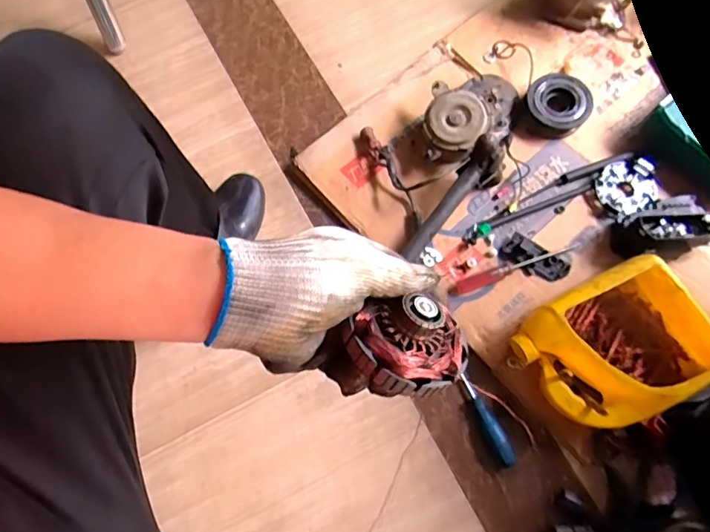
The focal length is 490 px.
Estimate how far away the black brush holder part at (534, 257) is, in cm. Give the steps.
Opposite edges: (503, 242), (566, 276)
Actual size ~ 11.2 cm
Size in the image = sqrt((566 - 503)**2 + (276 - 242)**2) = 72 px
Depth = focal length * actual size / size in the image = 490 * 11.2 / 72 = 76.2 cm
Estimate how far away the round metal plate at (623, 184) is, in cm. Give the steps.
Opposite edges: (594, 198), (657, 180)
Actual size ~ 10.6 cm
Size in the image = sqrt((657 - 594)**2 + (198 - 180)**2) = 66 px
Depth = focal length * actual size / size in the image = 490 * 10.6 / 66 = 78.7 cm
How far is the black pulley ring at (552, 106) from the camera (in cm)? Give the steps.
Opposite edges: (519, 106), (593, 106)
Actual size ~ 12.7 cm
Size in the image = 593 - 519 = 74 px
Depth = focal length * actual size / size in the image = 490 * 12.7 / 74 = 84.1 cm
